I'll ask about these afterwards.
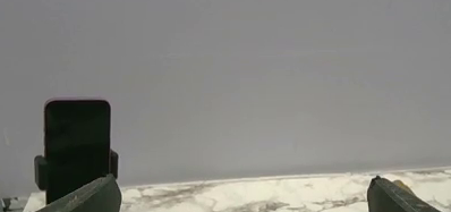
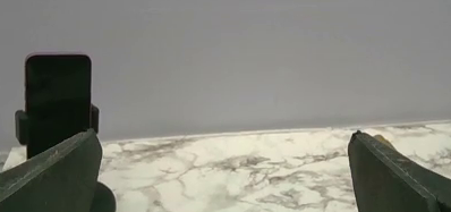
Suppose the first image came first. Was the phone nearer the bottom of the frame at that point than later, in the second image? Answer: yes
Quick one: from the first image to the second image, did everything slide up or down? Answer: up
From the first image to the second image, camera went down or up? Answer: down
